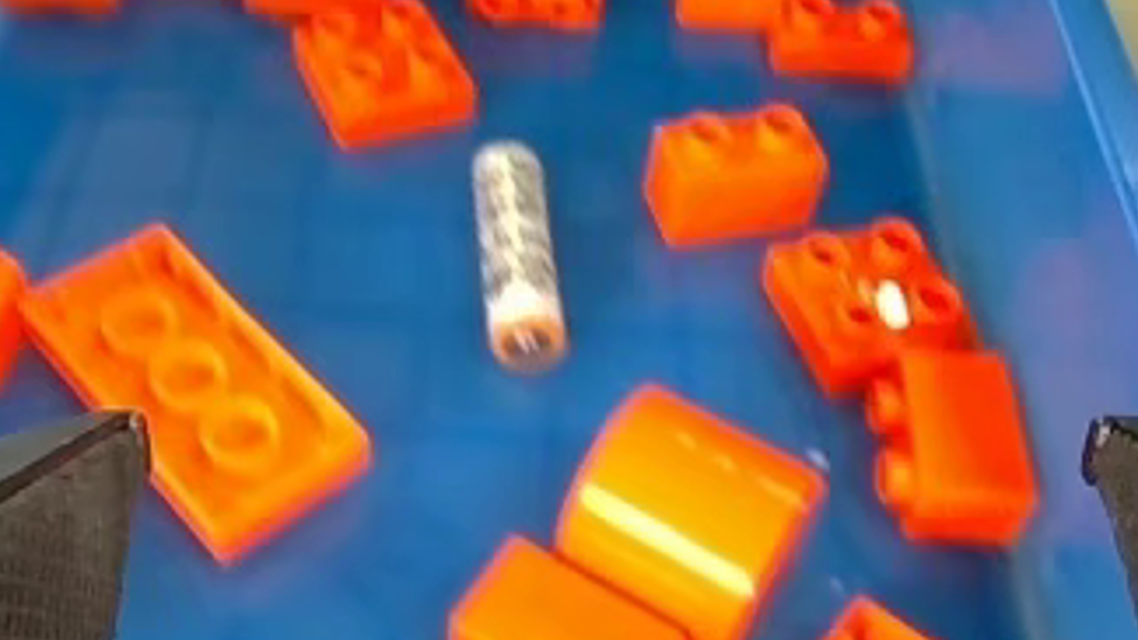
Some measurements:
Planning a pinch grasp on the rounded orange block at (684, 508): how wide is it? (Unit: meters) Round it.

About 0.03 metres.

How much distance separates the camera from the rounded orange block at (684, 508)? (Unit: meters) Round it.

About 0.20 metres.

